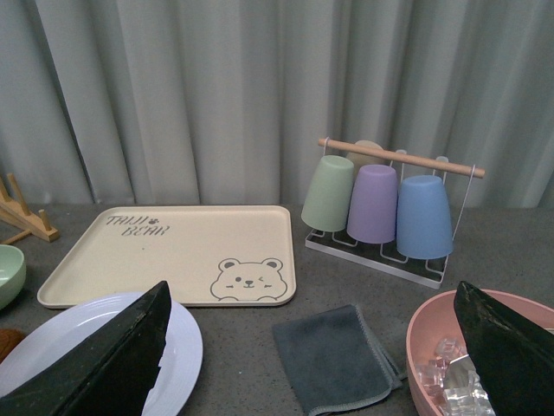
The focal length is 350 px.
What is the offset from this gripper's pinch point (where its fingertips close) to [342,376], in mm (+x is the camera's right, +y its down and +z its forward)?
(66, 165, 291)

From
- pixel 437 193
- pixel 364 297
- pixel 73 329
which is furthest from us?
pixel 364 297

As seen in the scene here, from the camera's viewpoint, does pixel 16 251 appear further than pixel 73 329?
Yes

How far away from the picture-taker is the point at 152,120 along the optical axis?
64.5 cm

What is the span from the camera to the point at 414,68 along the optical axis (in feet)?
2.151

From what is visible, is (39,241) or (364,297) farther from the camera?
(39,241)

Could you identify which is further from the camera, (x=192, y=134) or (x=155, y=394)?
(x=192, y=134)

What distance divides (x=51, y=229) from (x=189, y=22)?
448mm

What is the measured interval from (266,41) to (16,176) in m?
0.599

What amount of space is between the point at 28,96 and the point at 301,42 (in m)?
0.510

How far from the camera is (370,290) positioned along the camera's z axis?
52.7 cm

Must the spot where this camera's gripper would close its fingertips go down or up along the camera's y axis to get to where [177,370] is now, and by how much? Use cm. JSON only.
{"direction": "down", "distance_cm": 15.3}

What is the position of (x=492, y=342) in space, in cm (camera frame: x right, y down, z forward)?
(5.3, 3.2, 8.4)

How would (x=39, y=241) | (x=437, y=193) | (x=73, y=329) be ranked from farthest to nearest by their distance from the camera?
(x=39, y=241)
(x=437, y=193)
(x=73, y=329)

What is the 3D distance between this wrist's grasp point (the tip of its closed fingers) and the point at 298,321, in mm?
375

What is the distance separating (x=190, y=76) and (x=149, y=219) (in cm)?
29.2

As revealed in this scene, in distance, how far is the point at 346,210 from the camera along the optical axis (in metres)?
0.558

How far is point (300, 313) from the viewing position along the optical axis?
1.596 ft

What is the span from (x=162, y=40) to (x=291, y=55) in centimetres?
22.6

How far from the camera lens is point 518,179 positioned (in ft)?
2.410

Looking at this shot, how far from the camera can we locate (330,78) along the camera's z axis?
63.2cm

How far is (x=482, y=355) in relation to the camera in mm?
88

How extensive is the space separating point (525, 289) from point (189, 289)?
517 mm

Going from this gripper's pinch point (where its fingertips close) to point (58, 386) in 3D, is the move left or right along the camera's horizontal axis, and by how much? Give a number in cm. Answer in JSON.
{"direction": "left", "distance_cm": 4.8}

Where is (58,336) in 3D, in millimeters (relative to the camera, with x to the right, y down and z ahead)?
(-266, 151, 416)

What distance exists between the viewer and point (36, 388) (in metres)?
0.062

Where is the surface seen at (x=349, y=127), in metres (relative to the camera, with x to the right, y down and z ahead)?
(0.149, -0.174, 0.712)
